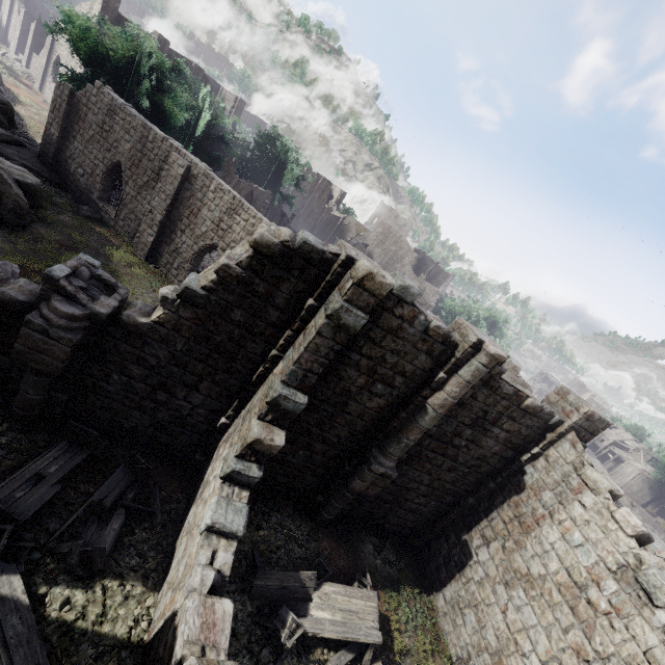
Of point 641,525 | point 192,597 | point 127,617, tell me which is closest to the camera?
point 192,597

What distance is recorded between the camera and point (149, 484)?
29.9 feet

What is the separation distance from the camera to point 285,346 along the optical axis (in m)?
8.43

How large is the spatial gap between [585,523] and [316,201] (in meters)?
69.8

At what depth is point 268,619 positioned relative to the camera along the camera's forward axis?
8180 mm

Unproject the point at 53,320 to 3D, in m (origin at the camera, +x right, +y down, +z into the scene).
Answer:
(-5.91, -0.25, 7.05)

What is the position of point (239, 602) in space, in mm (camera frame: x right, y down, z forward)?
(-2277, 6602, 8141)

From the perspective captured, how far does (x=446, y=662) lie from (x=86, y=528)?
10974 millimetres

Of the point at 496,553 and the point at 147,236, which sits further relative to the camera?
the point at 147,236

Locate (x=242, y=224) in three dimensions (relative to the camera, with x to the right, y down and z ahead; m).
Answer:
(-4.73, -5.67, 17.52)

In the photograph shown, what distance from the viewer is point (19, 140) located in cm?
2105

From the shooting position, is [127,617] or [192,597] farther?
[127,617]

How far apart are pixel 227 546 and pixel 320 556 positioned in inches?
167

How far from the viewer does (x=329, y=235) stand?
77.4 meters

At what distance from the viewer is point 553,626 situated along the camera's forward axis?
876 centimetres

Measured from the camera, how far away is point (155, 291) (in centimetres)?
1780

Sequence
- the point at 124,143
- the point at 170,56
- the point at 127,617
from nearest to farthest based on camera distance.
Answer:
the point at 127,617 < the point at 124,143 < the point at 170,56

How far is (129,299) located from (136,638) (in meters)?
13.2

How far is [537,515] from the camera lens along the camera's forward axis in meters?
10.3

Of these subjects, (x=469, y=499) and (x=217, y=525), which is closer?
(x=217, y=525)

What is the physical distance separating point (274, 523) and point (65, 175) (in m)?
24.9

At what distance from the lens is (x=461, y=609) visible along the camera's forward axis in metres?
10.8

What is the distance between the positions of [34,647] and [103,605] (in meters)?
1.20
